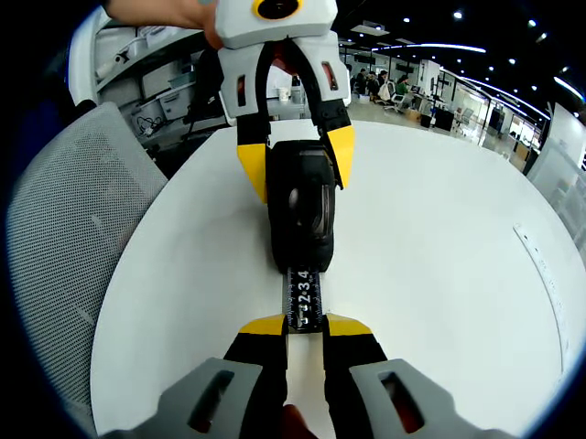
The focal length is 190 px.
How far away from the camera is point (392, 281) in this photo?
144 mm

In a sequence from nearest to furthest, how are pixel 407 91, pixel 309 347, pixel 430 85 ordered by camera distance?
pixel 309 347 < pixel 430 85 < pixel 407 91

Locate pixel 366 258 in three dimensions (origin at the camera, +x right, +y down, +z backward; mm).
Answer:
(58, 30, -162)

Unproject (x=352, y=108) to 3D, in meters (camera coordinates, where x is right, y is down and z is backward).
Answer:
(1.354, -2.984, -4.218)

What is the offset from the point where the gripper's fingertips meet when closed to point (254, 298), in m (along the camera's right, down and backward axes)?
(-0.039, -0.005, -0.012)

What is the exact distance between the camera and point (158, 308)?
0.124m

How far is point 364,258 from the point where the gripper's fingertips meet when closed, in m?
0.072

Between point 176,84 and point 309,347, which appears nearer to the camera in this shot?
point 309,347

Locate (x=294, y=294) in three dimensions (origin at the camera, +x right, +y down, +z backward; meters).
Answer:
(-0.004, 0.046, -0.123)

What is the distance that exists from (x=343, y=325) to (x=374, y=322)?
0.155ft

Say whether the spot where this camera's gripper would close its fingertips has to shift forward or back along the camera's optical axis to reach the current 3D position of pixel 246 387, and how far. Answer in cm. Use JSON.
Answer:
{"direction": "back", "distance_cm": 8.1}

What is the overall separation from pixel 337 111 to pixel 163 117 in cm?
155.1

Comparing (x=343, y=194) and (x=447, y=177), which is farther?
(x=447, y=177)

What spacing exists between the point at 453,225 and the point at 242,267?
0.245m

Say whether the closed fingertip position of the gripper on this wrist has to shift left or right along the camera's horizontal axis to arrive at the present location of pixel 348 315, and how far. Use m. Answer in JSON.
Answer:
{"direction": "right", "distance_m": 0.031}

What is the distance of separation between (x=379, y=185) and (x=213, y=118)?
0.965 meters

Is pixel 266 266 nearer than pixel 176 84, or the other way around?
pixel 266 266

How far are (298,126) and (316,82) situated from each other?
1.119 ft

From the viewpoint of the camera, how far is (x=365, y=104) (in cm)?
474.1

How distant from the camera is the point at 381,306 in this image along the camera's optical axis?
0.129m

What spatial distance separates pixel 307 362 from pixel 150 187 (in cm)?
33.0

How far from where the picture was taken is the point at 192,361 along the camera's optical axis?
9.7 centimetres

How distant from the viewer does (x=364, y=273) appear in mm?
151

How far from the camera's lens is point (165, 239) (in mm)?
181

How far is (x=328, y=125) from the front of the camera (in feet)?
0.422

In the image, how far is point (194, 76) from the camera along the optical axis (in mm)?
910

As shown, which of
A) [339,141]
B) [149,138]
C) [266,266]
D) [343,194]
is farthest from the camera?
[149,138]
